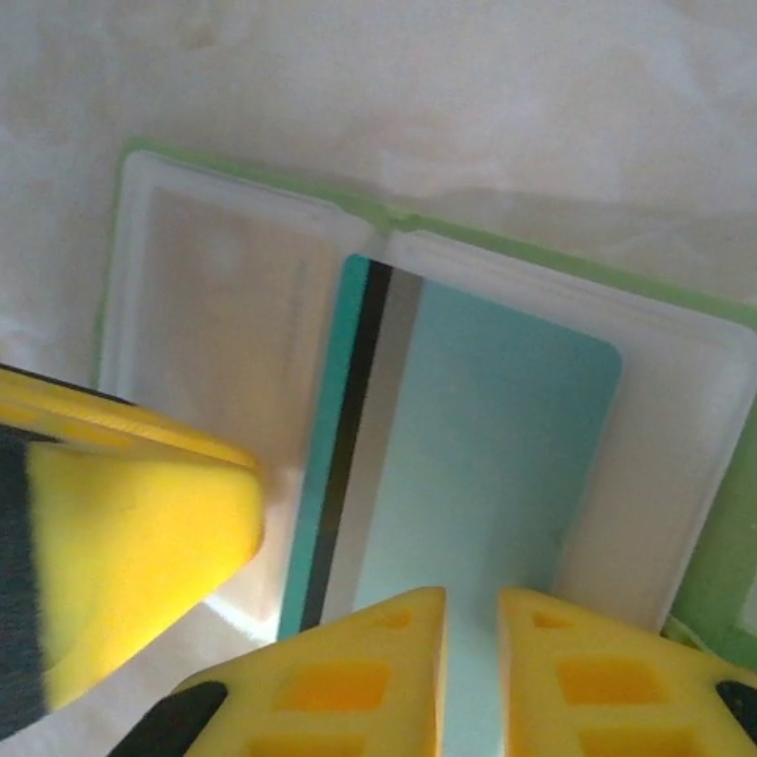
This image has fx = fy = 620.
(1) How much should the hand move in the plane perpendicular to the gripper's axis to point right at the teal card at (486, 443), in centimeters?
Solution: Right by 0.2 centimetres, up by 2.0 centimetres
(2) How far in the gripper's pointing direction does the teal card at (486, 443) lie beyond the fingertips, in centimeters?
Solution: 1.8 centimetres
